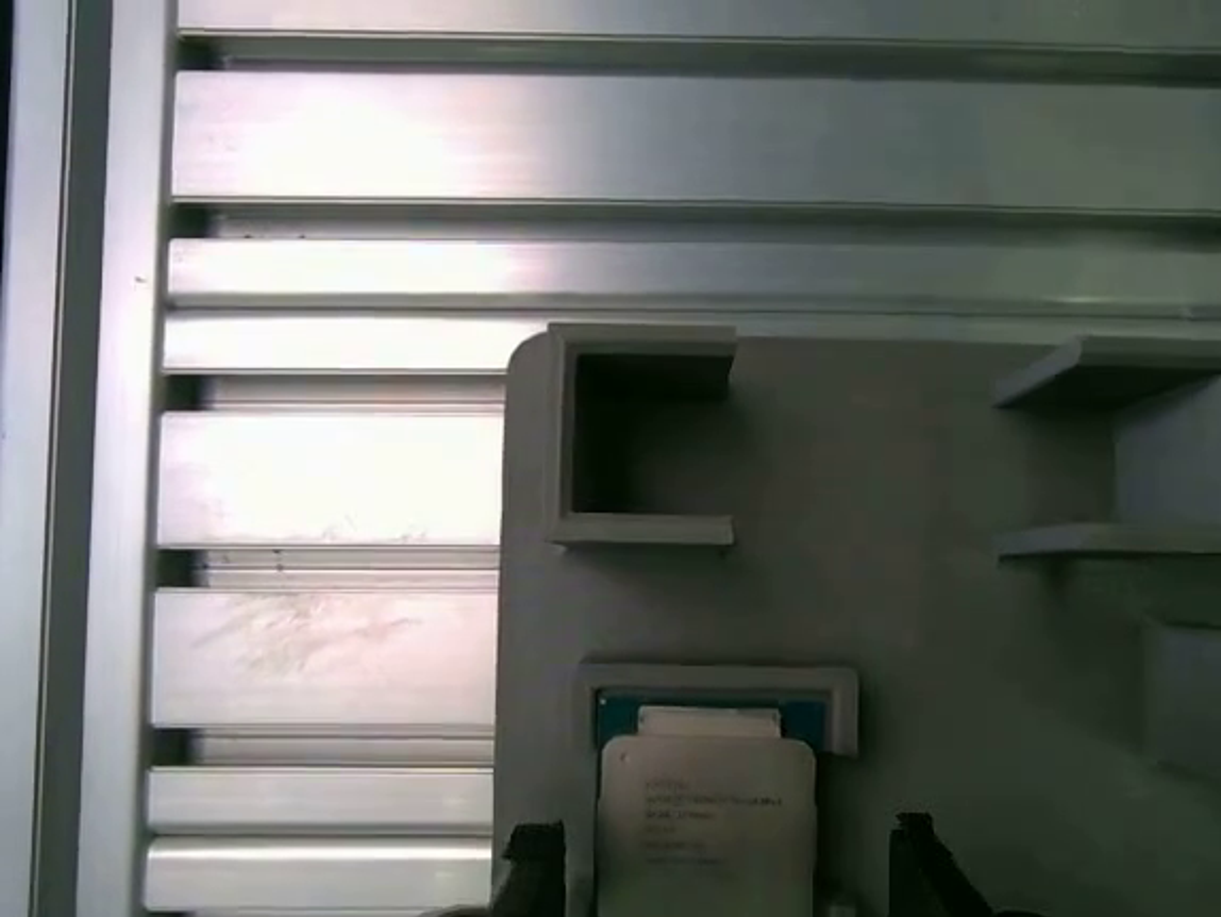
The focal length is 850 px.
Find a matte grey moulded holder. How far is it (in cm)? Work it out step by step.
Pixel: (1179, 405)
Edge pixels: (1128, 338), (1130, 553)
Size in pixels = sqrt((1130 - 1128)**2 + (553 - 338)**2) = 215 px
Physical size ~ 3.8 cm
Distance from the camera = focal length * physical size / size in pixels = 850 * 3.8 / 215 = 15.0 cm
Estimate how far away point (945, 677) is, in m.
0.18
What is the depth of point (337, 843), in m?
0.19
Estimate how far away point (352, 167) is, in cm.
19.4
